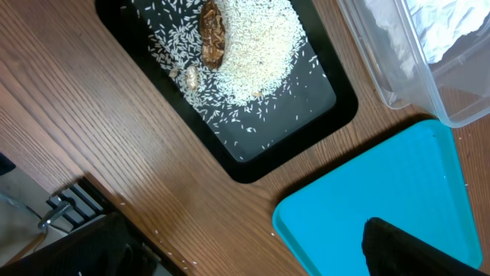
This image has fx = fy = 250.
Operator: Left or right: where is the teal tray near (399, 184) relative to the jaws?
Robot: right
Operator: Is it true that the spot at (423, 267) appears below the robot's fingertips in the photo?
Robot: yes
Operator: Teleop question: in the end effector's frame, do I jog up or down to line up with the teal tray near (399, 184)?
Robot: down
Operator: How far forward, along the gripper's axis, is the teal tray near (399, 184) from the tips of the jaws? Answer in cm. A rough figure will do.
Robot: 26 centimetres
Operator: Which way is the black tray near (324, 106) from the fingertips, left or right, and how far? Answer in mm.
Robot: 107 millimetres to the right
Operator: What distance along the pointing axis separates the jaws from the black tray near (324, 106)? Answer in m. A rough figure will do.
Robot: 0.25 metres
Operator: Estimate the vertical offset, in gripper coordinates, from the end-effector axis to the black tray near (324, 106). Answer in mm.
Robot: 37 millimetres down
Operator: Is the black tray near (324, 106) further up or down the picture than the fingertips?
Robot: up
